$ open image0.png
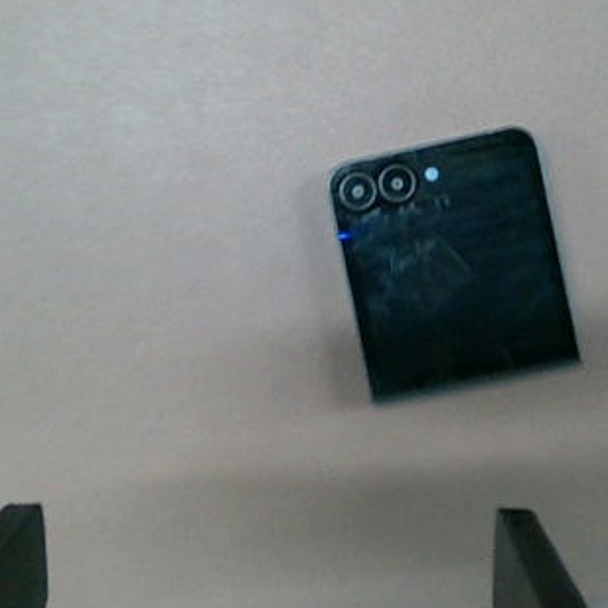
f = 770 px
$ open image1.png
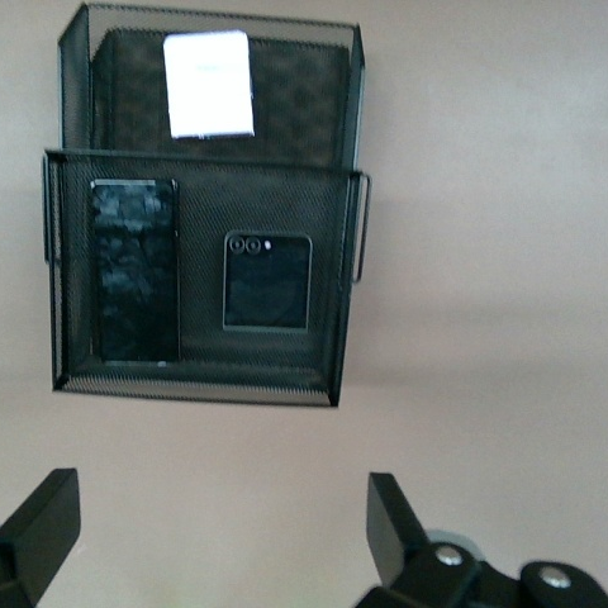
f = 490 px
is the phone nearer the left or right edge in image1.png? Left
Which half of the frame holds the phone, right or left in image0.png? Right
